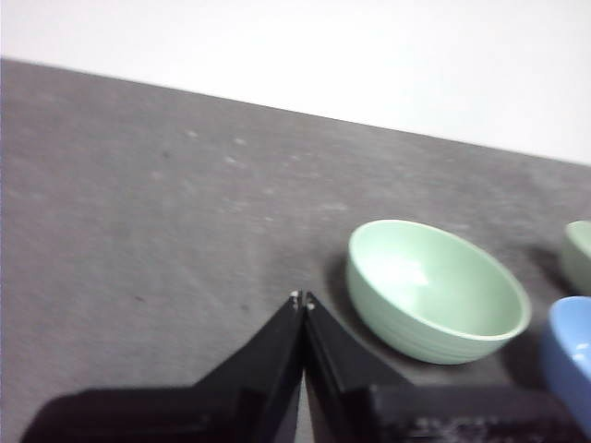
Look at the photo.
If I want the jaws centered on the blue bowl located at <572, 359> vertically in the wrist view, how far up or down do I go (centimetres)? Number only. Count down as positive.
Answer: 11.0
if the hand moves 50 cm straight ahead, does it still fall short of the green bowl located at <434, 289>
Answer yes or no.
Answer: no
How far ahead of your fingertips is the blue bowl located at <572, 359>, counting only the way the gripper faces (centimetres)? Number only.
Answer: 11.3
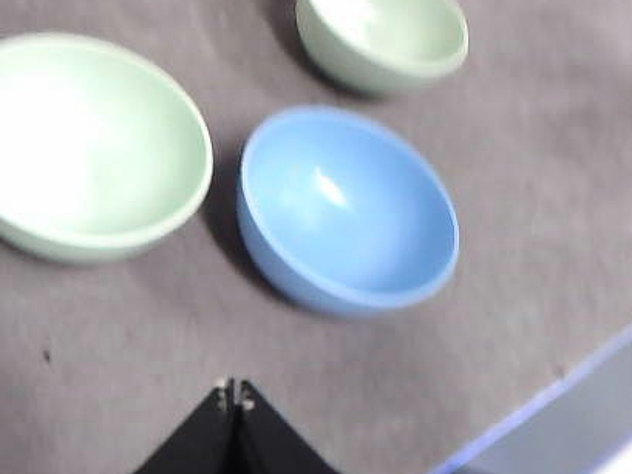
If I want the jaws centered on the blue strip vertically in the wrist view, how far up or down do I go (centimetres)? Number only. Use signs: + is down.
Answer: 17.7
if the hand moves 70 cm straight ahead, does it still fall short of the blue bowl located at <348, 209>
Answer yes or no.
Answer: no
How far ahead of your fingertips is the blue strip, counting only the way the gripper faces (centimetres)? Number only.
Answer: 27.9
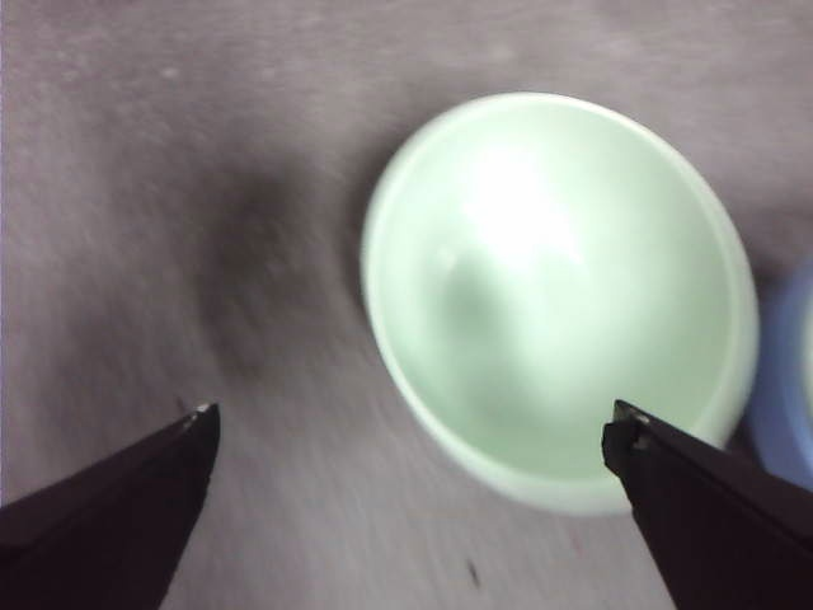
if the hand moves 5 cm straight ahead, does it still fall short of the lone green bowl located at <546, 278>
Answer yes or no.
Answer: yes
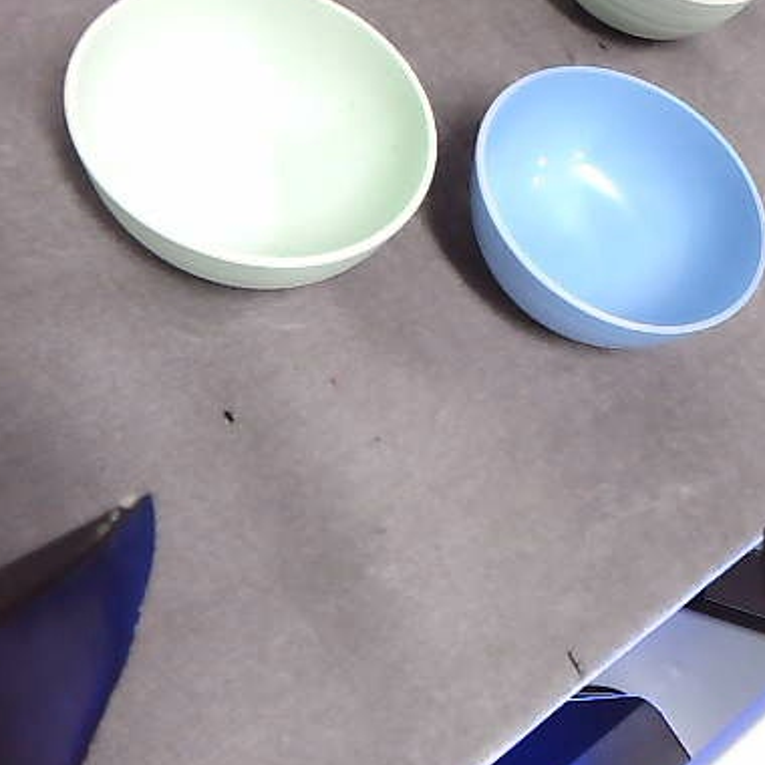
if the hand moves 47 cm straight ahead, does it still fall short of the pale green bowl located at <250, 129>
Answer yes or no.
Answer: no
